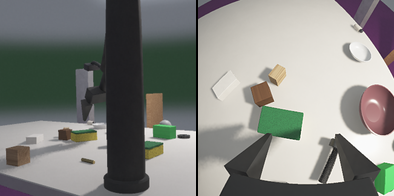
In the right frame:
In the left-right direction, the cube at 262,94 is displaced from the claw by 9 centimeters to the left.
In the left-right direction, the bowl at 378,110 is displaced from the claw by 21 centimeters to the right.
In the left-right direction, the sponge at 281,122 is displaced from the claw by 5 centimeters to the left.
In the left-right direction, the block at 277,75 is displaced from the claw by 6 centimeters to the left.
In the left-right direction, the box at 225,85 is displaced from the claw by 20 centimeters to the left.
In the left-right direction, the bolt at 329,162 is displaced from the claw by 5 centimeters to the right.
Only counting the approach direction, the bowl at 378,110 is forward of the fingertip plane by 12 centimeters.
